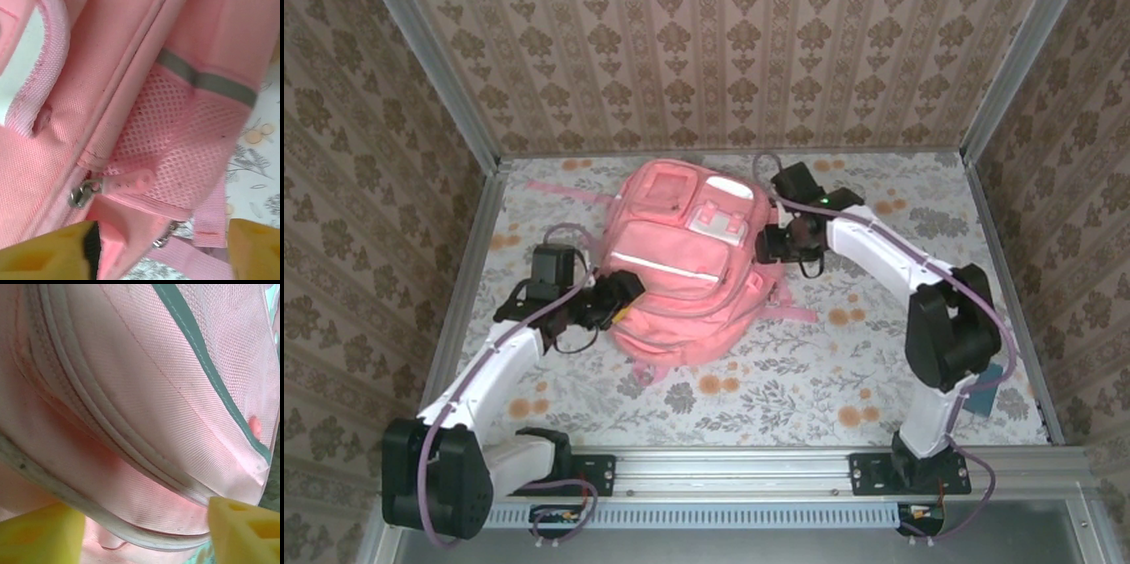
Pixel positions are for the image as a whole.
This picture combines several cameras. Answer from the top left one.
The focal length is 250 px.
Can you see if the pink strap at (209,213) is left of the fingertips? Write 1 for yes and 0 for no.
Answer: 0
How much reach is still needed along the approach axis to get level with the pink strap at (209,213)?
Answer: 8 cm forward.
